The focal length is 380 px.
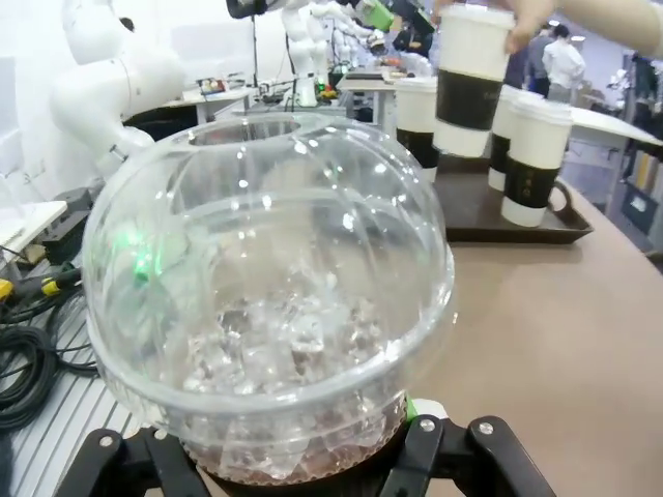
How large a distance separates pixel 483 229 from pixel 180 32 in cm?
208.1

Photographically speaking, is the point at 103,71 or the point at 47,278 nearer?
the point at 103,71

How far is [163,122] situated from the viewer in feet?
6.90

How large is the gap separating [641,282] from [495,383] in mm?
298

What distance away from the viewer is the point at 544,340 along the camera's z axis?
302 millimetres

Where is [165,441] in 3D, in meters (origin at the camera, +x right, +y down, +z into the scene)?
(-0.043, 0.047, 0.082)

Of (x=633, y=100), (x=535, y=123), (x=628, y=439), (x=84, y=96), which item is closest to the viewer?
(x=628, y=439)

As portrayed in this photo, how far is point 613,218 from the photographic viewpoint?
2.55 meters

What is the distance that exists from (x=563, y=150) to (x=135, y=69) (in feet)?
2.10

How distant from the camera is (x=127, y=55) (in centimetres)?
48.3

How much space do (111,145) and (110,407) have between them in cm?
39.4

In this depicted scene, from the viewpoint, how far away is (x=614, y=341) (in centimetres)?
28.9

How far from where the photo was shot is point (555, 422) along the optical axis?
22.7 cm

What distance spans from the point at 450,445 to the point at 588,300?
358mm

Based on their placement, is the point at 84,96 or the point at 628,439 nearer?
the point at 628,439

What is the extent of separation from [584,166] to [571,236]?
440.2cm

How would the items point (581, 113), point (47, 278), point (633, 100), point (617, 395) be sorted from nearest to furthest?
point (617, 395)
point (47, 278)
point (581, 113)
point (633, 100)

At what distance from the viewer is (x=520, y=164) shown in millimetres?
431

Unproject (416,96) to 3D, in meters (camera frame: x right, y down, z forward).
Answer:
(0.125, -0.238, 0.501)

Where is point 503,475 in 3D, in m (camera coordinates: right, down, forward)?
(0.042, 0.052, 0.073)

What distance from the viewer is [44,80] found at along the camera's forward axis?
186.0 cm

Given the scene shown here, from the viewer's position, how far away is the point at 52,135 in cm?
213.0

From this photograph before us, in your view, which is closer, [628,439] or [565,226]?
[628,439]
